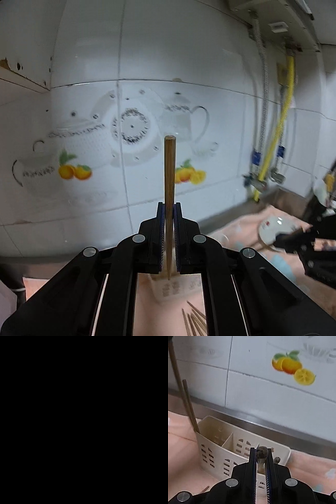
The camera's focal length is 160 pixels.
For my depth test, please say which of the white slotted plastic caddy at [218, 452] and the spot at [309, 434] is the farther object.
Answer:
I'd go with the spot at [309, 434].
For my depth test, please say which of the spot at [243, 482] and the spot at [247, 382] is the farther object.
Answer:
I'd go with the spot at [247, 382].
For my depth test, please say which of the spot at [300, 393] and the spot at [177, 438] is the farther object.
Answer:
I'd go with the spot at [177, 438].
Estimate the distance that separates the spot at [177, 438] and the spot at [309, 434]. In millimeters, please.
Answer:
roughly 377 mm
Report the depth value at the spot at [194, 338]. In millimeters, please.
Answer:
The depth is 330 mm.
How far is the spot at [296, 381] from where the picture was taken (millimeters)?
Answer:
Depth: 319 mm.
Any idea how far the spot at [194, 338] is from the white slotted plastic caddy at [218, 452] (millimeters)?
Answer:
It's about 277 mm.
